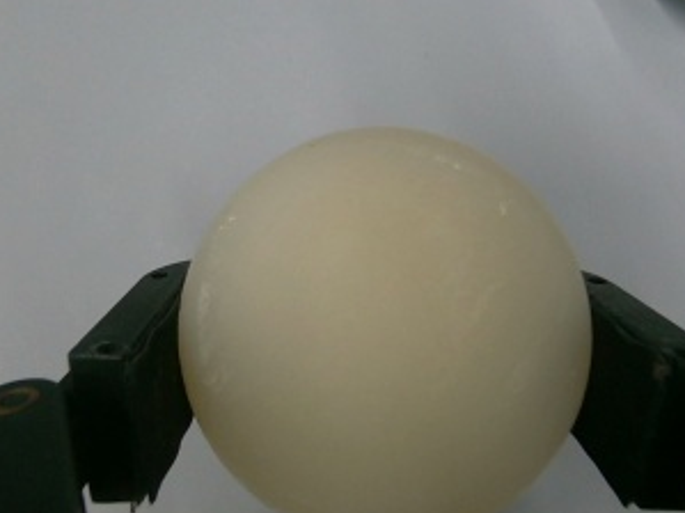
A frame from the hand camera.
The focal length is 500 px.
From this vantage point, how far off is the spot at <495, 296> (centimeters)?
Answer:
7.0 centimetres
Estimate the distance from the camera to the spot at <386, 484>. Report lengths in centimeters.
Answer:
6.8 centimetres
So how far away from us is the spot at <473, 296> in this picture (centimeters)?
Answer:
6.9 centimetres
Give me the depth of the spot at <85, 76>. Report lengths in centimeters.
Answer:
14.0 centimetres
